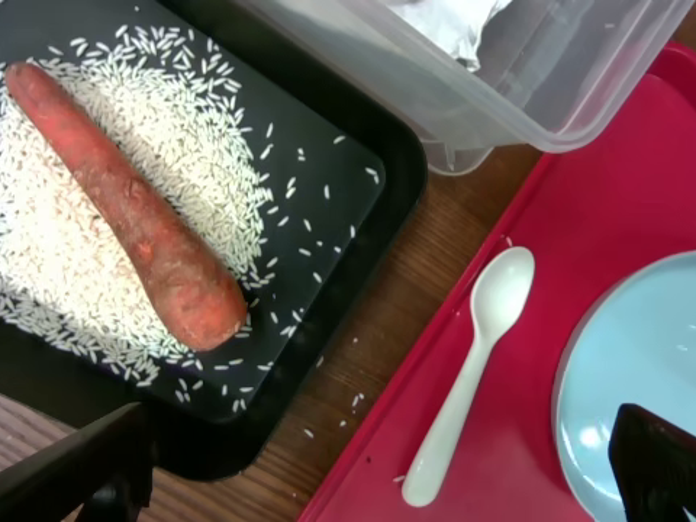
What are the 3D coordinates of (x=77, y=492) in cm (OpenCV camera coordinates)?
(-4.2, 3.6, 7.6)

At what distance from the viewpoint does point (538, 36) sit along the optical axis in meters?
0.250

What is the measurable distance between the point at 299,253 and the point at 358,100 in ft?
0.271

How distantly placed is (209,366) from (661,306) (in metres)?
0.269

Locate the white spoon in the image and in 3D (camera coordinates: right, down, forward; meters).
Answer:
[473, 369], at (0.070, 0.060, 0.257)

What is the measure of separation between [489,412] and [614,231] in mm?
133

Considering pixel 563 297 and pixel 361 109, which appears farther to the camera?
pixel 563 297

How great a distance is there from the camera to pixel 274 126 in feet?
0.788

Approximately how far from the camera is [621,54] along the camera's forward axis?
16.3 cm

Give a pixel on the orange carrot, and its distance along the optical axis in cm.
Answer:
[125,203], 20.8 cm

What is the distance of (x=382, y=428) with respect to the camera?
0.265 meters

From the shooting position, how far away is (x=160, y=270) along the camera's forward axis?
208mm

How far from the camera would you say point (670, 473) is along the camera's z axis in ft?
0.234

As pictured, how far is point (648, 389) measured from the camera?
283 mm

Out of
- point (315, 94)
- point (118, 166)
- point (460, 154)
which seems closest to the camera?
point (118, 166)

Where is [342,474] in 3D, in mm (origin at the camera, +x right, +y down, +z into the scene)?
(-2, 119, 262)

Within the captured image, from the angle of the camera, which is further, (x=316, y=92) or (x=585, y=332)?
(x=585, y=332)

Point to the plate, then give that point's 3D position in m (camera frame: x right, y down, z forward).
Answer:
(689,379), at (0.223, 0.077, 0.287)

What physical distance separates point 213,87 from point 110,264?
0.321 feet

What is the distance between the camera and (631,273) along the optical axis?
0.899 ft

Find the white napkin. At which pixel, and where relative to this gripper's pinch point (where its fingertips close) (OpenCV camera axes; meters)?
(458, 22), offset (0.046, -0.148, 0.125)
